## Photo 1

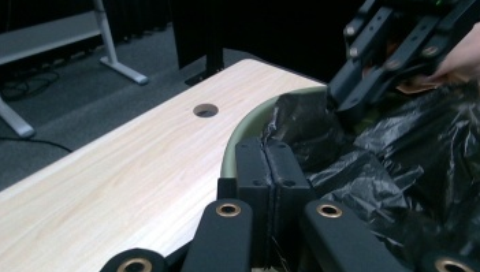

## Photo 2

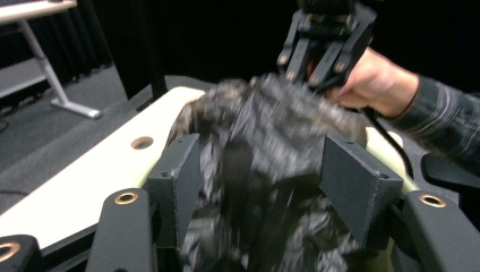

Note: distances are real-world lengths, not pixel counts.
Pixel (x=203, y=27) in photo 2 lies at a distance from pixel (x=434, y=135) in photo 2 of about 1.42 meters.
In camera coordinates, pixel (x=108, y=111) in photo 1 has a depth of 1.70 meters.
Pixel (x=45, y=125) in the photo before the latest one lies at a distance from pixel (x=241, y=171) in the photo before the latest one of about 1.85 meters.
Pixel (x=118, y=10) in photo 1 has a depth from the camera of 2.31 meters.
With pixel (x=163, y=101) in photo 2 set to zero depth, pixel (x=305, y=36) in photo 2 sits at -0.45 meters.
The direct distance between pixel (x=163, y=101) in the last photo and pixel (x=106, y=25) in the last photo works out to 0.98 meters.
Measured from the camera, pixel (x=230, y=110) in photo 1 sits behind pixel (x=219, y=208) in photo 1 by 0.52 meters.
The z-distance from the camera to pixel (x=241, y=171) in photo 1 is 0.09 meters.
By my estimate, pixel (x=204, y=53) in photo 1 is 1.81 meters from the camera.
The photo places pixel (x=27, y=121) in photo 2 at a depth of 1.76 meters.
